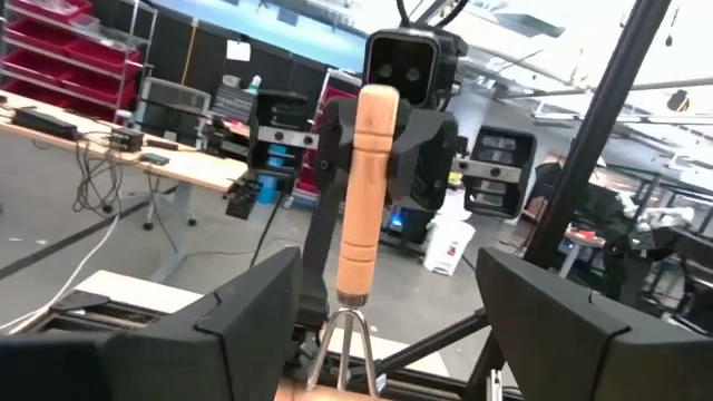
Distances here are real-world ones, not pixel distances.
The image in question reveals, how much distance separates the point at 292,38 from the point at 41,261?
12.852 feet

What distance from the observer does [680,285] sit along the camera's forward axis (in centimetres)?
453.4

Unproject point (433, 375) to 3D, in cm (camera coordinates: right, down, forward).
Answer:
(15.0, 34.8, 72.6)

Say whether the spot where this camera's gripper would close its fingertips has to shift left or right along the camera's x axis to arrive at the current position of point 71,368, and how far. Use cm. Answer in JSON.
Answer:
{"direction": "left", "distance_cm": 3.9}

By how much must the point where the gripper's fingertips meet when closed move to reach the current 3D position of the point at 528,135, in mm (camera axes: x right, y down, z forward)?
(96, -62, 116)

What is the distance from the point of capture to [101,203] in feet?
9.22

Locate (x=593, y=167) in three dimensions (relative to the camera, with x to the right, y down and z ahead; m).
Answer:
(0.374, -0.058, 0.572)

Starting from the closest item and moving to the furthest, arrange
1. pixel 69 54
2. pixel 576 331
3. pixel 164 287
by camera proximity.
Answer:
pixel 576 331 < pixel 164 287 < pixel 69 54

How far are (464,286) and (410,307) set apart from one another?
1.12 m

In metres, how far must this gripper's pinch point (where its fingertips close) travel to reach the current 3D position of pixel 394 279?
3.47

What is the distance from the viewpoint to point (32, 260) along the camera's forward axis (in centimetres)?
204.6

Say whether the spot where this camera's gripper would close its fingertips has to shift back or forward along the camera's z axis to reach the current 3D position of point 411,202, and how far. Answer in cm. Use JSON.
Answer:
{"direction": "forward", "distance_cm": 10.3}

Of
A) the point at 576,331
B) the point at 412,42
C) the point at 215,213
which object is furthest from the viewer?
the point at 215,213

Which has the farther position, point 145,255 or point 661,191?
point 661,191

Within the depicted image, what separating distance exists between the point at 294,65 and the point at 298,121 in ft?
16.35

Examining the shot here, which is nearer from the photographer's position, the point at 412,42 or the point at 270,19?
the point at 412,42

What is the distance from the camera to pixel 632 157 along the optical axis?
499.4cm

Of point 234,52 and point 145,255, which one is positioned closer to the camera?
point 145,255

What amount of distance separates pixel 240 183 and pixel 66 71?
3.61 metres

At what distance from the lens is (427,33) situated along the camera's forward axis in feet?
0.77

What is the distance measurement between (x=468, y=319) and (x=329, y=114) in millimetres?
534

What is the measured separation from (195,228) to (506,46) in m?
4.02

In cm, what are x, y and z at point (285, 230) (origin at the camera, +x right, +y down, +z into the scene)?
(-79.4, 28.3, 388.8)

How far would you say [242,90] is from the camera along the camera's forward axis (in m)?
4.75

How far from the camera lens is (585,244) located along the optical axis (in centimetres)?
493.6

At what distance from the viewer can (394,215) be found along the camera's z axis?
451.3cm

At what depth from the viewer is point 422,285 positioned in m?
3.55
